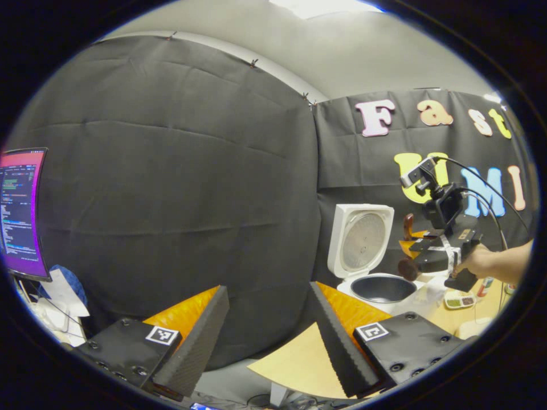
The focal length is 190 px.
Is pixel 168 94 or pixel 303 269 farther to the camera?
pixel 303 269

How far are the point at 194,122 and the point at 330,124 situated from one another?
105.9 centimetres

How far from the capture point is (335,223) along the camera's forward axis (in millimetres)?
522

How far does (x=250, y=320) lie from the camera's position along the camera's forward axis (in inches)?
32.31

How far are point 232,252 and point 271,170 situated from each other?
52.5cm

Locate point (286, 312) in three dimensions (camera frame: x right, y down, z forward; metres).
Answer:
(0.094, 0.805, 1.007)

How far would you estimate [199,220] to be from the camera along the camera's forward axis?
662 mm

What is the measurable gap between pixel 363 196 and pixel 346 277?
67.0 centimetres

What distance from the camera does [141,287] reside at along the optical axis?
46.4cm

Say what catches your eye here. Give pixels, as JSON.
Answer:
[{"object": "counter", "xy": [297, 364]}]

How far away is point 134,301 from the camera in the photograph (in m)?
0.434

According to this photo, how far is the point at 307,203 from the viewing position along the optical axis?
1.162 meters

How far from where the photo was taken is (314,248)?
1.193m

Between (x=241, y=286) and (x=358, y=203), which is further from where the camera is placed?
(x=358, y=203)

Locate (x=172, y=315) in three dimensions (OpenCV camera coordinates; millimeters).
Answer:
(-64, 81, 83)

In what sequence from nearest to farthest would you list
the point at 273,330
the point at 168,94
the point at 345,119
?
the point at 168,94
the point at 273,330
the point at 345,119

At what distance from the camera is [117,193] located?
16.73 inches

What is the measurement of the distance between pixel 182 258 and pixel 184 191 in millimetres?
290
